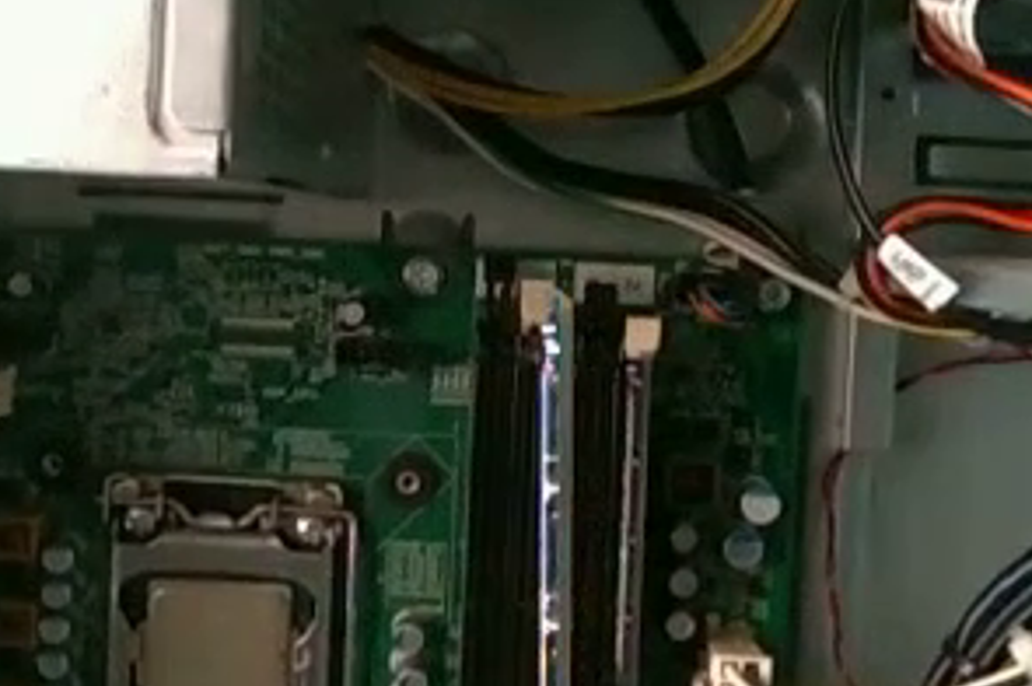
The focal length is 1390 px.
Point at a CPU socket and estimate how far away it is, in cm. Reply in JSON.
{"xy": [225, 586], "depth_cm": 28.6}
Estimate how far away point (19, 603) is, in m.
0.289
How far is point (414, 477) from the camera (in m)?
0.290
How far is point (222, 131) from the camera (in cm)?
14.9
